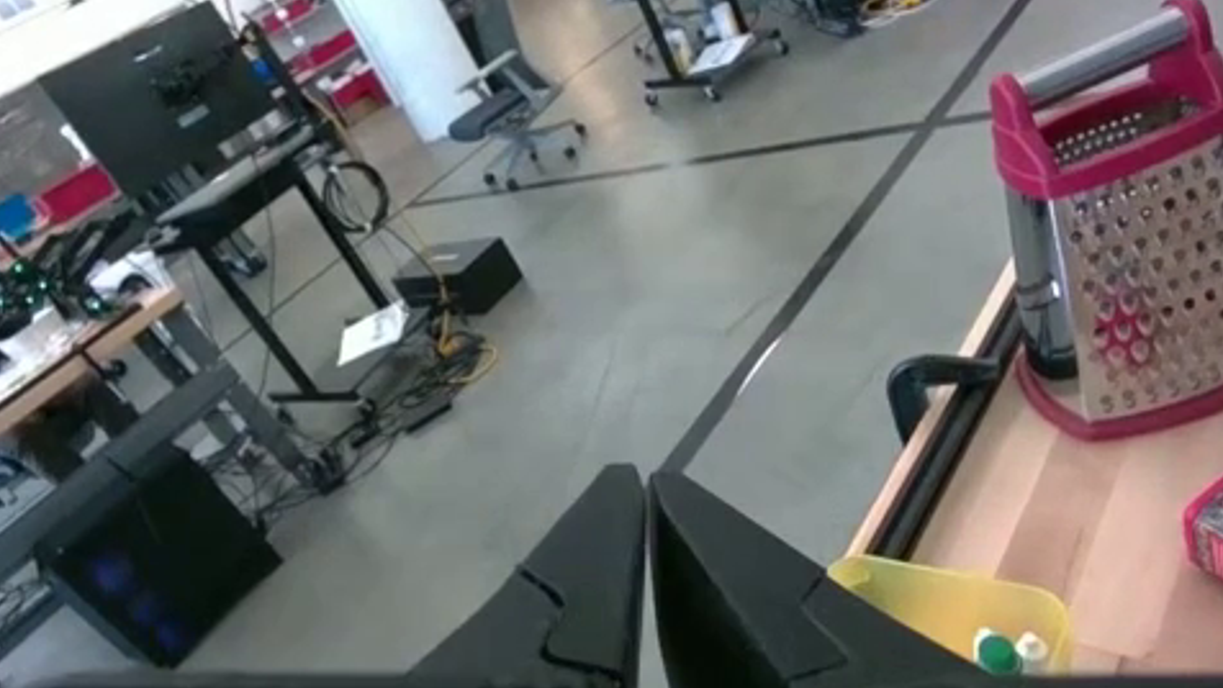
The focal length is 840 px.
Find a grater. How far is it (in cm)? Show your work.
Position in the image: (1157, 340)
Edges: (1078, 51), (1174, 424)
Apparent span = √((1174 - 1078)² + (424 - 51)²) = 385 px
Actual span ≈ 24.4 cm
Depth = focal length · actual span / apparent span = 840 · 24.4 / 385 = 53.2 cm
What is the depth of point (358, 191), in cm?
376.1
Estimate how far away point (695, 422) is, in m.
2.24
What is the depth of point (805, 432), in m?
1.99
